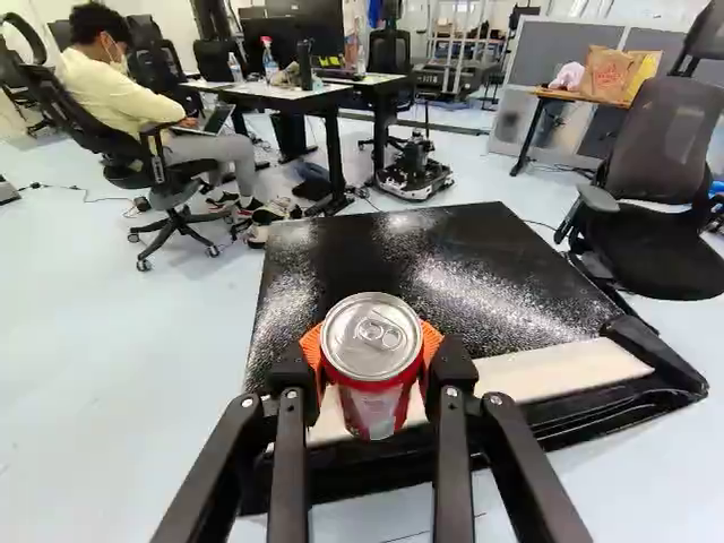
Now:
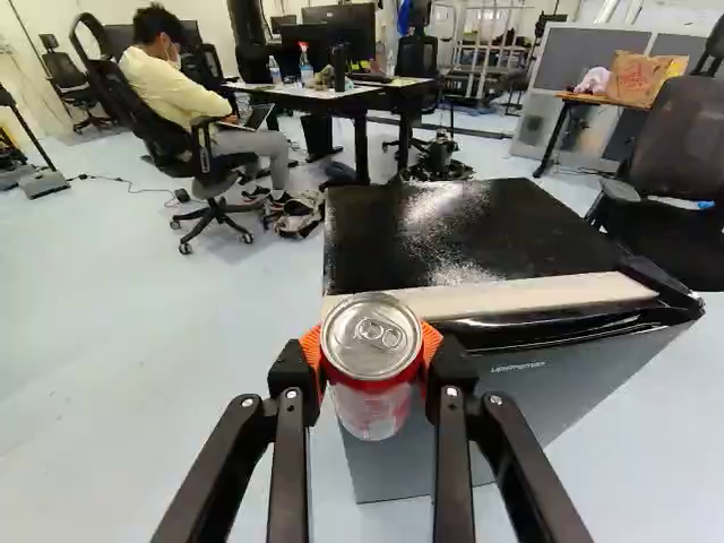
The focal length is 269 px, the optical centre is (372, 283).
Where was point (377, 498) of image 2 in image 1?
out of view
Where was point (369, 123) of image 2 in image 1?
[342, 121]
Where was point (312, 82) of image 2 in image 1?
[277, 80]
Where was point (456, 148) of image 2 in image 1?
[432, 148]
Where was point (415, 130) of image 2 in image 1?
[391, 127]
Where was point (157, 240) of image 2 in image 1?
[115, 254]
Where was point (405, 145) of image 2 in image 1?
[380, 144]
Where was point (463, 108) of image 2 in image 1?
[439, 103]
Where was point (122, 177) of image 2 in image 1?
[78, 184]
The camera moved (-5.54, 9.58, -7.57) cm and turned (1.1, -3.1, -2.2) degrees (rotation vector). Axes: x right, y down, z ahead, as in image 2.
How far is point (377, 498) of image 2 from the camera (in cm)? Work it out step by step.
Same point in image 1: out of view, so can't triangulate
Depth by eye ≈ 79.1 cm
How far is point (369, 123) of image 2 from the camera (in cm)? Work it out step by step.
Same point in image 1: (342, 121)
Lens distortion: small
Without the rotation = (342, 121) rotated by (-1.1, 3.1, 2.2) degrees = (363, 128)
Shift in x = 363 − 369 = -6 px, too small to triangulate
Depth by eye ≈ 453.2 cm
